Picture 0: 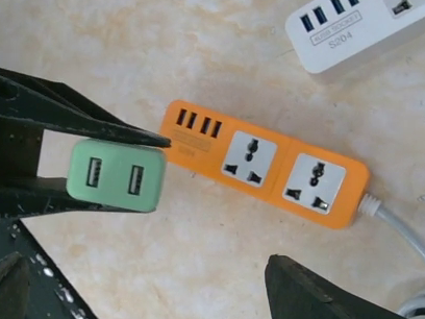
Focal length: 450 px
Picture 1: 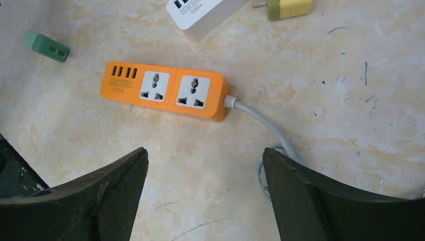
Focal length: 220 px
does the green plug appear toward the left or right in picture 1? Left
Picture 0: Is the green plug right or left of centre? Left
